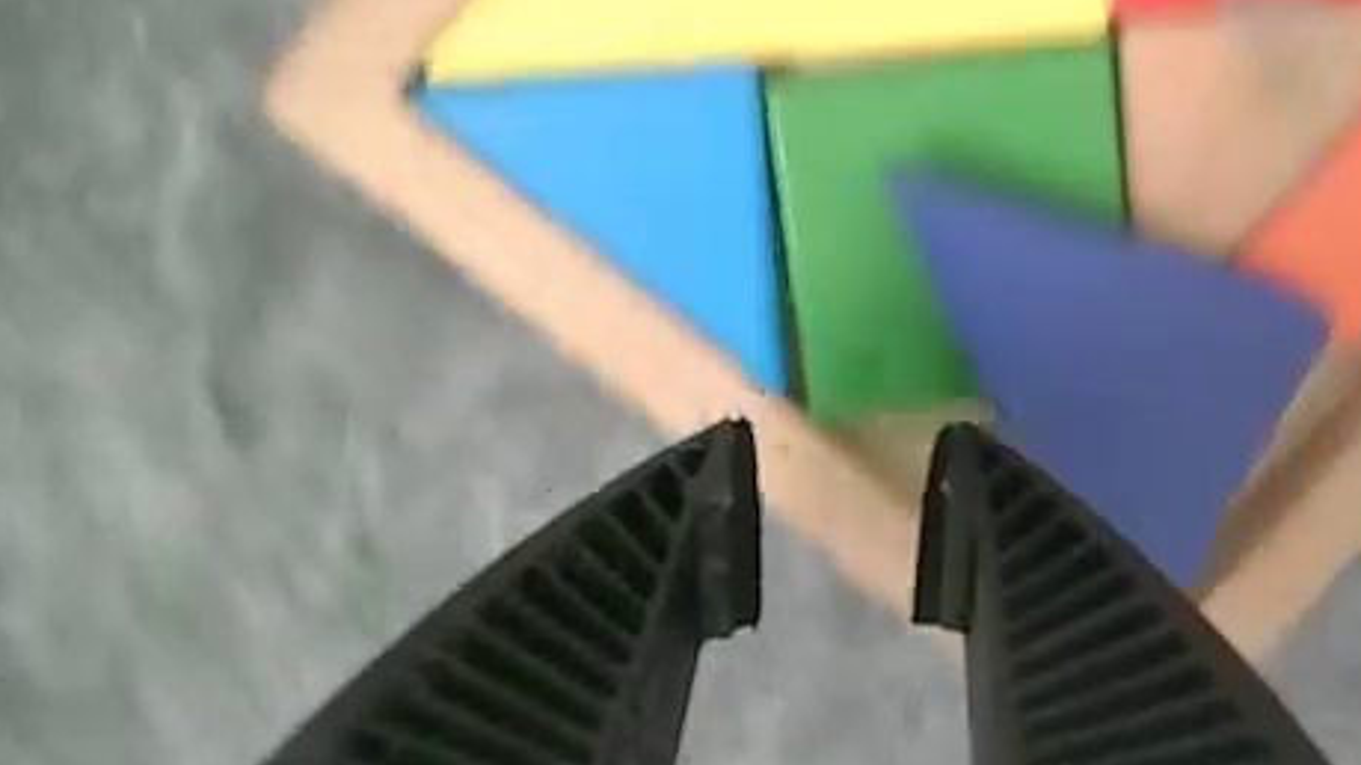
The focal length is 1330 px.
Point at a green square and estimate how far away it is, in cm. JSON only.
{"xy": [852, 259], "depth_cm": 13.9}
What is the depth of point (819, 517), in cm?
14.6
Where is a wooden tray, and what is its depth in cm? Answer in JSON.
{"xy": [366, 90], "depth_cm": 13.2}
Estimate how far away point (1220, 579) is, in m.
0.15
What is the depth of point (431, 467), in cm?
15.1
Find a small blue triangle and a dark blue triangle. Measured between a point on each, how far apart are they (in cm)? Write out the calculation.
Small blue triangle: at (633, 167), depth ~ 13.6 cm
Dark blue triangle: at (1119, 360), depth ~ 14.1 cm
Offset in the image plane ~ 5.4 cm
Depth offset = 14.1 - 13.6 = 0.5 cm
Distance = sqrt(offset in the image plane**2 + depth offset**2) = sqrt(5.4**2 + 0.5**2) = 5.4 cm
